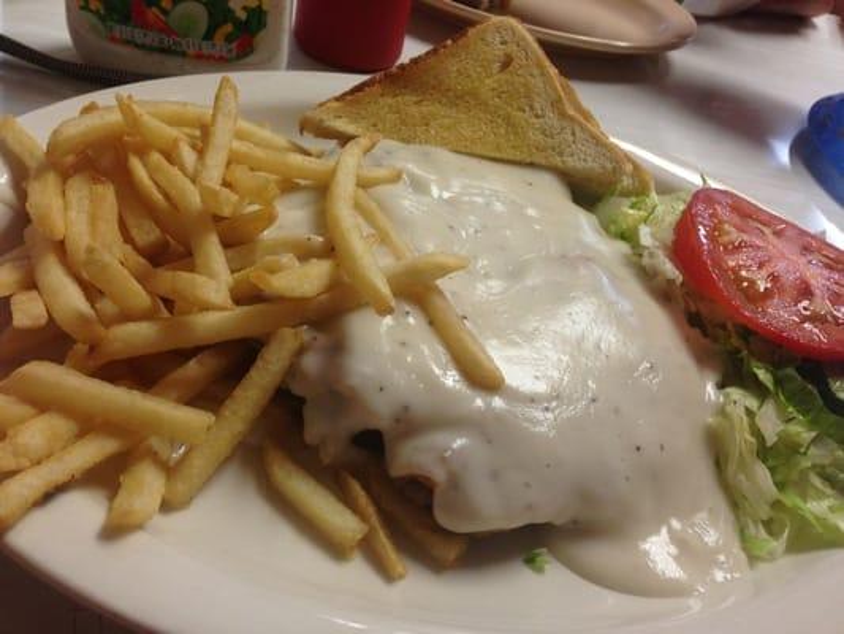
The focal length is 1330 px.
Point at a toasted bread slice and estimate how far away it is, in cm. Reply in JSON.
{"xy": [486, 110], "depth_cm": 50.1}
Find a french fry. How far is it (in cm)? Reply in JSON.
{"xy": [262, 314], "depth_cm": 38.3}
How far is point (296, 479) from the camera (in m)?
0.384
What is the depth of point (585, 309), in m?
0.424
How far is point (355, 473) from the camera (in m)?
0.402
